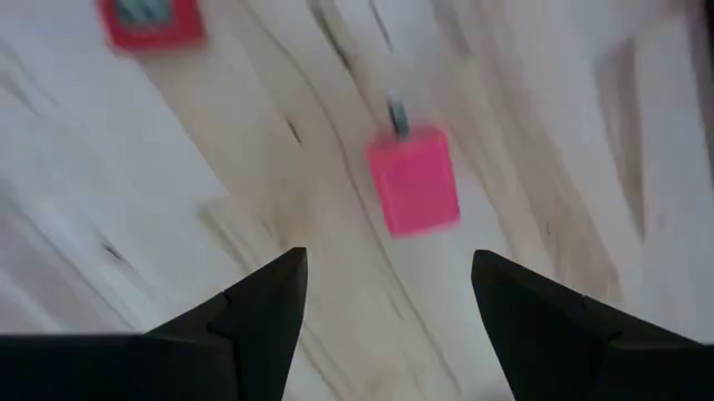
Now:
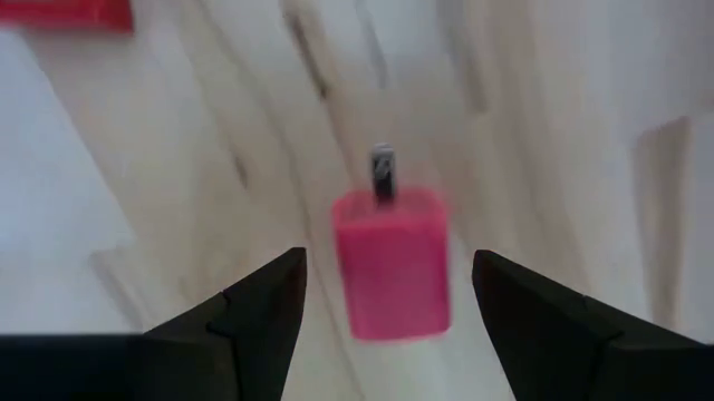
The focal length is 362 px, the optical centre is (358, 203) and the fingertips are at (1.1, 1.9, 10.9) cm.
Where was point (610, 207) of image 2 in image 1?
[581, 119]
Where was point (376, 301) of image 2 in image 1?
[405, 205]
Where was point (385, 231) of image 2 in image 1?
[405, 157]
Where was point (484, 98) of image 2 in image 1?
[468, 49]
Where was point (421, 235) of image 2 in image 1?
[432, 156]
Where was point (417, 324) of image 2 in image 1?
[437, 216]
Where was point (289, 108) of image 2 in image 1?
[323, 79]
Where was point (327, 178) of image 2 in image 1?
[358, 126]
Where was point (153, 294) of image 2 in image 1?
[246, 232]
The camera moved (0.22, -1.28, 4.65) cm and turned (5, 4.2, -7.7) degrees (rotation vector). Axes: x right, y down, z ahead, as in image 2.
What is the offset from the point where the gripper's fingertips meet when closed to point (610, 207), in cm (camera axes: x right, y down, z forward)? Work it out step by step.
In image 1: (581, 119)
Lens distortion: small
With the camera's turn undone = (581, 119) rotated by (-5, -4.2, 7.7) degrees = (550, 181)
Shift in x = 550 - 610 = -60 px
Pixels from centre = 550 - 358 = 192 px
Depth = (focal length * move right - pixels from centre * move ahead) / shift = (362 * 0.22 - 192 * 4.65) / (-60) = (79.64 - 892.8) / (-60) = -813.16 / (-60) = 13.6 cm
Right of the camera = (x - centre x) * depth / focal length = (610 - 358) * 13.6 / 362 = 9.5 cm
Down from the camera = (y - centre y) * depth / focal length = (207 - 203) * 13.6 / 362 = 0.2 cm
Offset = (right, down, depth) - fingertips = (9.5, 0.2, 13.6) - (1.1, 1.9, 10.9) = (8.4, -1.7, 2.7) cm
Would closing now pinch that exact spot? no
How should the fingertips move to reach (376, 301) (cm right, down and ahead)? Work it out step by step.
In image 1: (405, 205)
Lens distortion: small
With the camera's turn undone = (405, 205) rotated by (-5, -4.2, 7.7) degrees = (376, 241)
Shift in y = 241 - 301 = -60 px
Pixels from centre = 241 - 203 = 38 px
Depth = (focal length * move down - pixels from centre * move ahead) / shift = (362 * (-1.28) - 38 * 4.65) / (-60) = (-463.36 - 176.7) / (-60) = -640.06 / (-60) = 10.7 cm
Right of the camera = (x - centre x) * depth / focal length = (376 - 358) * 10.7 / 362 = 0.5 cm
Down from the camera = (y - centre y) * depth / focal length = (301 - 203) * 10.7 / 362 = 2.9 cm
Offset = (right, down, depth) - fingertips = (0.5, 2.9, 10.7) - (1.1, 1.9, 10.9) = (-0.6, 1.0, -0.2) cm
Would closing now pinch that exact spot? yes
